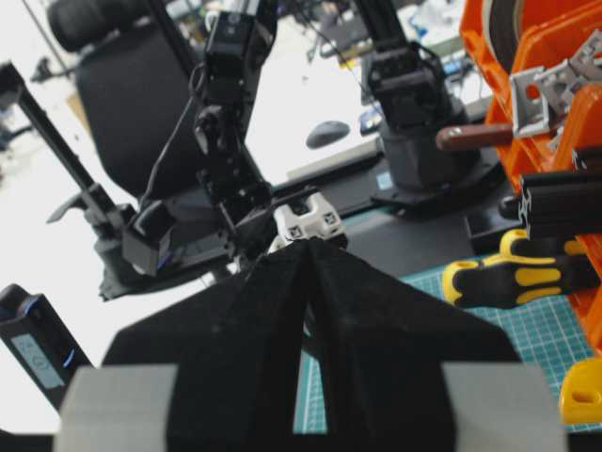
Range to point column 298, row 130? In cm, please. 128.8 cm
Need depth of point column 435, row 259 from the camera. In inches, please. 27.0 in
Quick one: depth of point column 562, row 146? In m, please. 0.268 m
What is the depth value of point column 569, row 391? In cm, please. 26.5 cm
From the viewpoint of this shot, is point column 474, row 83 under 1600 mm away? Yes
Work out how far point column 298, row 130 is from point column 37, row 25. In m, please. 2.848 m
